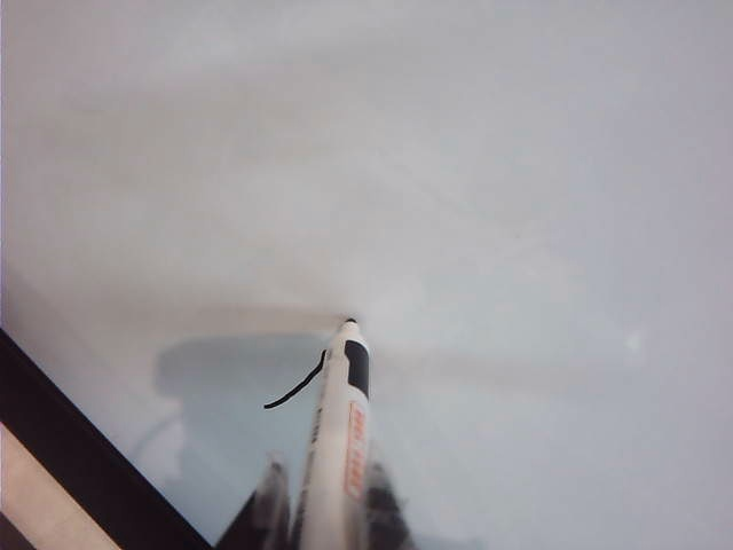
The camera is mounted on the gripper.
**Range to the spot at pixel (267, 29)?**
172 millimetres

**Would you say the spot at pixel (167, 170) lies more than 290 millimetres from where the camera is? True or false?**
False

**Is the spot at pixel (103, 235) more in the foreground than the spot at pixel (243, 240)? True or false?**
False

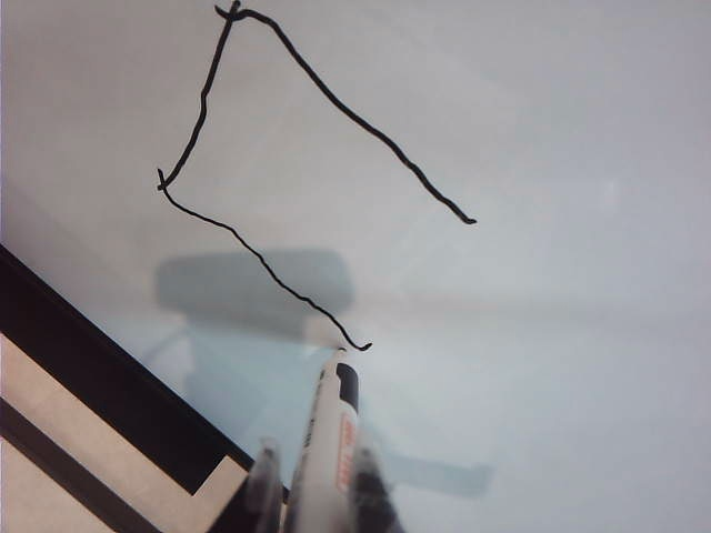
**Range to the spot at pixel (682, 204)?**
117 millimetres

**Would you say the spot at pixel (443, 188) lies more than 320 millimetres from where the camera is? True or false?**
False

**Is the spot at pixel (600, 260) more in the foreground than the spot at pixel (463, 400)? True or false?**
True

